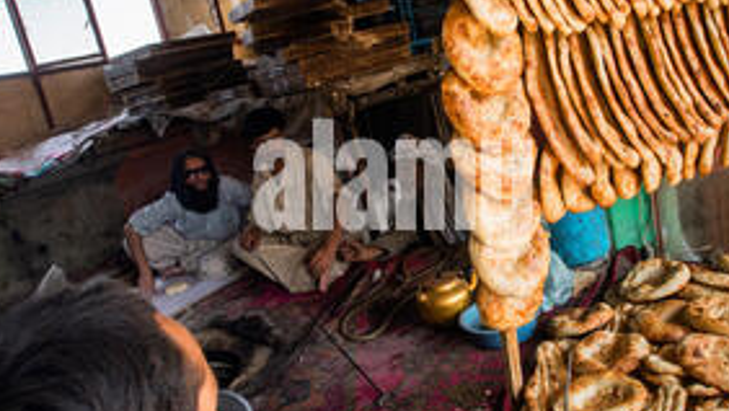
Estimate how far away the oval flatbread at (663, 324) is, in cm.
302.3
